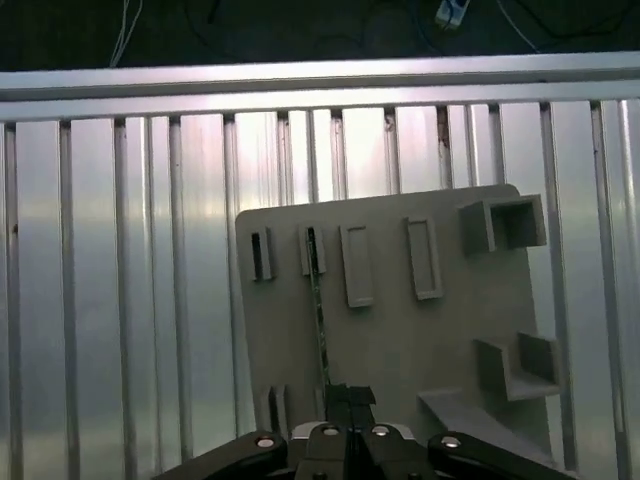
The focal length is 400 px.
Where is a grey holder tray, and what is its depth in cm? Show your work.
Location: (425, 287)
Edges: (248, 345), (533, 316)
Span in the image = sqrt((533 - 248)^2 + (345 - 316)^2) = 286 px
Real span: about 20.5 cm
Depth = focal length * real span / span in the image = 400 * 20.5 / 286 = 28.7 cm
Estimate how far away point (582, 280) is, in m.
0.293
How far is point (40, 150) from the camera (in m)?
0.286
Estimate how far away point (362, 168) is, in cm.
29.2
